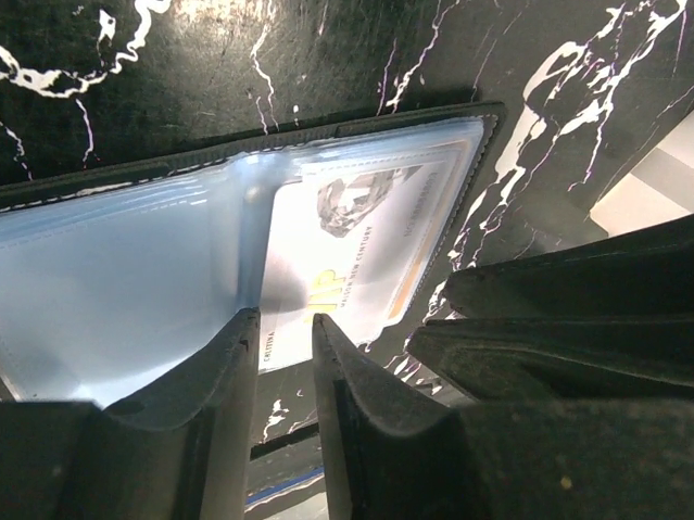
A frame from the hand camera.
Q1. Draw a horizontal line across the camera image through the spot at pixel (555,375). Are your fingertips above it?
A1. Yes.

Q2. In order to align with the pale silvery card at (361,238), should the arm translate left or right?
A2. Right.

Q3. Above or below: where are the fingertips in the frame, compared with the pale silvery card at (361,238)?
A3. Below.

